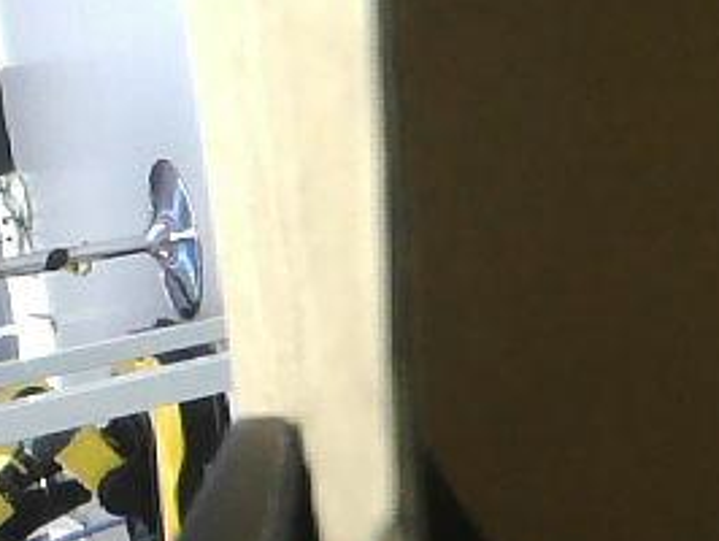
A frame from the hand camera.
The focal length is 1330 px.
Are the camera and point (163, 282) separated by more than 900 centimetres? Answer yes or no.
no
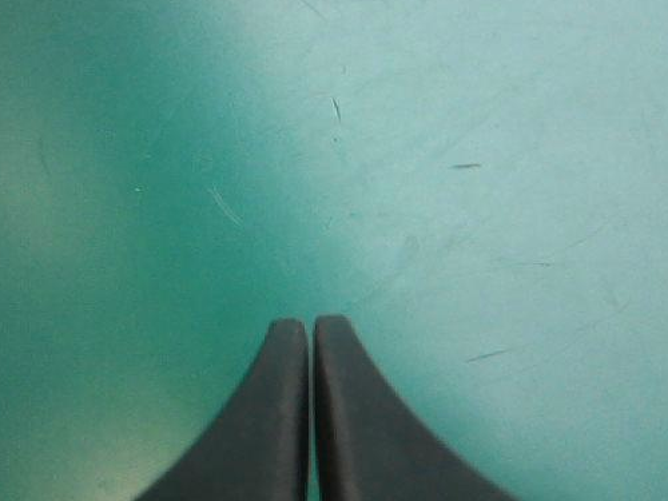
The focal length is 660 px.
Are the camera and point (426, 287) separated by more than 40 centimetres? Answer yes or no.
no
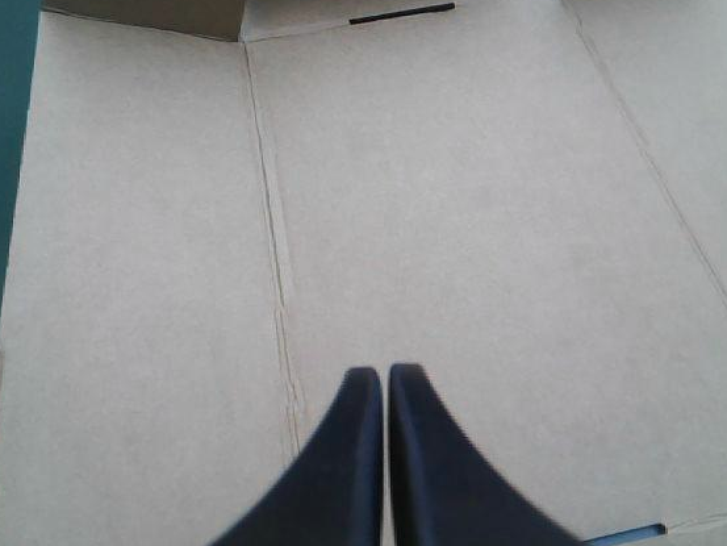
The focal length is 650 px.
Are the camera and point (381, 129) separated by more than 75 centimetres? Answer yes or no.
no
